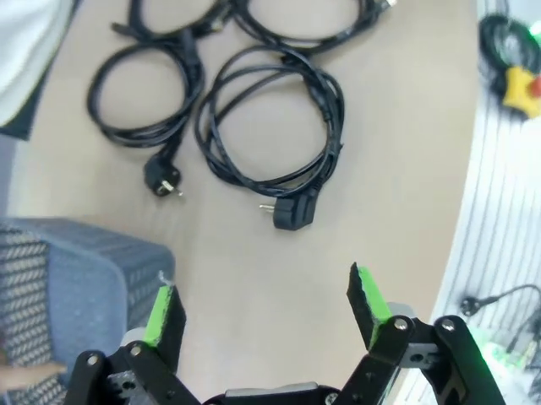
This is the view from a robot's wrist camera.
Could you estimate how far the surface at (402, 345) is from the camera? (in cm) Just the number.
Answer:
8.3
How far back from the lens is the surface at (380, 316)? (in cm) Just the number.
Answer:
10.2
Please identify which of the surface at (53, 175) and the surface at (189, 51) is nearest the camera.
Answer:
surface at (189, 51)
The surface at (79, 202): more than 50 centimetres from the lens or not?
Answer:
No.
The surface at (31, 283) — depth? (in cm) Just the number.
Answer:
31.6
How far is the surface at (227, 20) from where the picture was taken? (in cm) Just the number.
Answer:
32.7
